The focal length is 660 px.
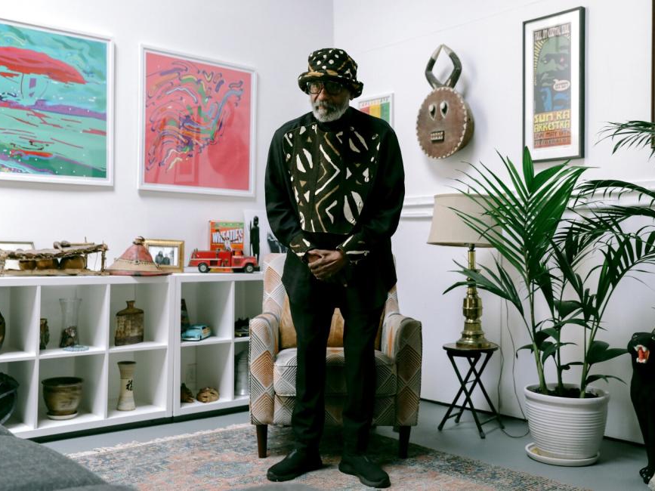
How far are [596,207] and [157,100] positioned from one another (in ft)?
8.04

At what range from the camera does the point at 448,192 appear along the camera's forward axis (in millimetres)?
3932

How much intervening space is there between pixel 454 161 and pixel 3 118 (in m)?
2.45

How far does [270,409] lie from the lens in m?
2.80

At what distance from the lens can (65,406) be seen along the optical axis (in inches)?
126

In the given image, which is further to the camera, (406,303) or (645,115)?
(406,303)

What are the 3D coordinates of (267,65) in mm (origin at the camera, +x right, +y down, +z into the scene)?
(-398, -1187, 4358)

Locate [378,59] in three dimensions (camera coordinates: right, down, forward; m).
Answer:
(0.34, -1.24, 4.39)

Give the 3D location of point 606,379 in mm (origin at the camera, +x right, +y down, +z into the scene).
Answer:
(1252, 602, 2962)

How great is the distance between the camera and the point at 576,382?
331 cm

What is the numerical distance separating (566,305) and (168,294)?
1972 millimetres

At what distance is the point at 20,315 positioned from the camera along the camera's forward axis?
3.23 m

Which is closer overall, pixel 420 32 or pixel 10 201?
pixel 10 201

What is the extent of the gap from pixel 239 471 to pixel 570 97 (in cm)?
239

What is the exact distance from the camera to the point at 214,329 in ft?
12.5

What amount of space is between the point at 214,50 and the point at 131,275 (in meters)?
1.56

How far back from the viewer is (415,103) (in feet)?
13.6

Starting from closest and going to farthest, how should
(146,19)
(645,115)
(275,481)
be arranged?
(275,481) → (645,115) → (146,19)

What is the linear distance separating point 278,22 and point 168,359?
235cm

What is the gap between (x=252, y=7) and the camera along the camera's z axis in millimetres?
4296

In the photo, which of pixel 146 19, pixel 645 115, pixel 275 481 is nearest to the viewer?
pixel 275 481

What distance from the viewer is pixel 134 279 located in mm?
3394

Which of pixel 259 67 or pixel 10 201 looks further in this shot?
pixel 259 67
